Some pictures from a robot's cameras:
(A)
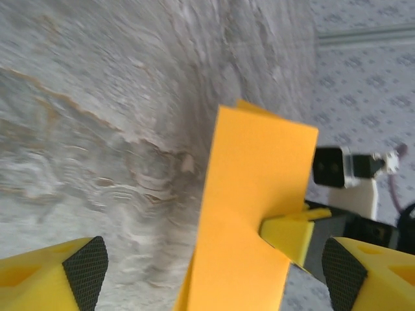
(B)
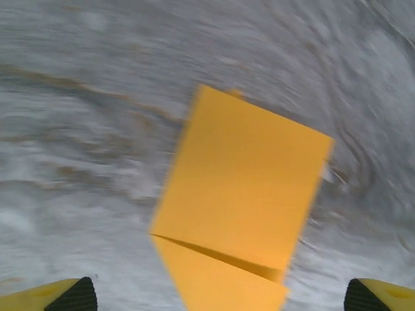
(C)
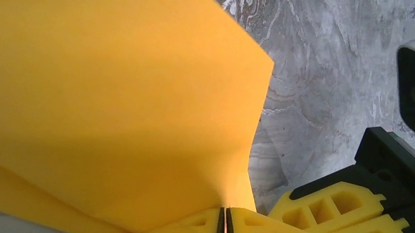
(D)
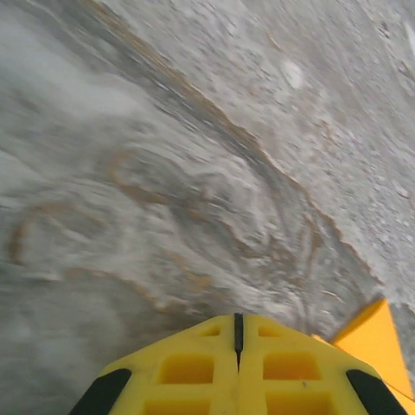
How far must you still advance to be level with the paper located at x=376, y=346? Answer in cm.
3.2 cm

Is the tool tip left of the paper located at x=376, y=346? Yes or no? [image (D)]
Yes

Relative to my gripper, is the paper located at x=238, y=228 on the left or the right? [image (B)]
Right

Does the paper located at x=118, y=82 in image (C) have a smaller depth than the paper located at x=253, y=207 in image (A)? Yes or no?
Yes

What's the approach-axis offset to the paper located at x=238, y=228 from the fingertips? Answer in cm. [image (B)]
8.8 cm

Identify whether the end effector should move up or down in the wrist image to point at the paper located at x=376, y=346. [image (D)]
Down

